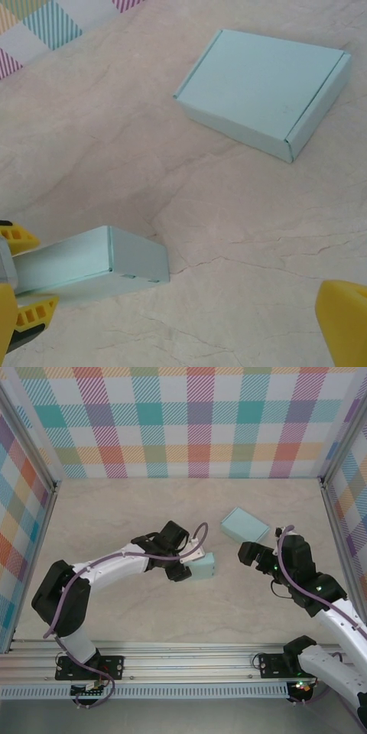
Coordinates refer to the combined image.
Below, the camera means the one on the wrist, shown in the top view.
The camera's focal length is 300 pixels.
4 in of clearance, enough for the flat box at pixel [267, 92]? nope
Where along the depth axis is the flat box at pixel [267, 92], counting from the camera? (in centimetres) ~29.9 cm
